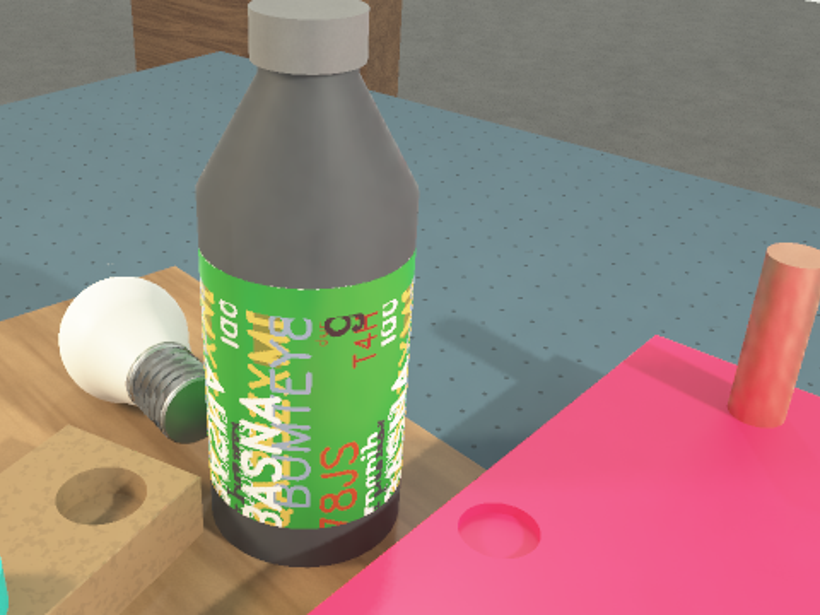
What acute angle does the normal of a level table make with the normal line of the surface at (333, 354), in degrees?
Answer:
About 90 degrees
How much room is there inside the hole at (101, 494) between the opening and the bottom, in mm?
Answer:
About 10 mm
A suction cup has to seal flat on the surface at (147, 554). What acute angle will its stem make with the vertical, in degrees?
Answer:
About 90 degrees
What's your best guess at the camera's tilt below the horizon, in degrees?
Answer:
About 29 degrees
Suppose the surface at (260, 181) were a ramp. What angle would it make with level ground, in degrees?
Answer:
About 61 degrees
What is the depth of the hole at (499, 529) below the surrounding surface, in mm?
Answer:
About 4 mm
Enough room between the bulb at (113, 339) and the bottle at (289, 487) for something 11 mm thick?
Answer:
No
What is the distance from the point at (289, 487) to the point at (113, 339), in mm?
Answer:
About 94 mm
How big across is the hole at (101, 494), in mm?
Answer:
About 26 mm
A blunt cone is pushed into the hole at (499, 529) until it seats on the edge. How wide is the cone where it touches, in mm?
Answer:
About 22 mm
